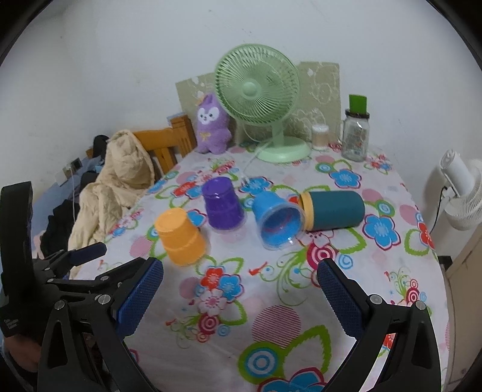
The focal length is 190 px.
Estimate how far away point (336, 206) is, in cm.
25.9
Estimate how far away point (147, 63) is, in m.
0.533
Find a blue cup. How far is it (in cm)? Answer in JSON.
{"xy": [280, 219], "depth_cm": 30.3}
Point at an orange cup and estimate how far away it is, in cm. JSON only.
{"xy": [183, 241], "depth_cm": 25.3}
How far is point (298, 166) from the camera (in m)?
0.463
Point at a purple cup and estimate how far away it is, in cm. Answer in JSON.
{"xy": [225, 211], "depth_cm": 30.4}
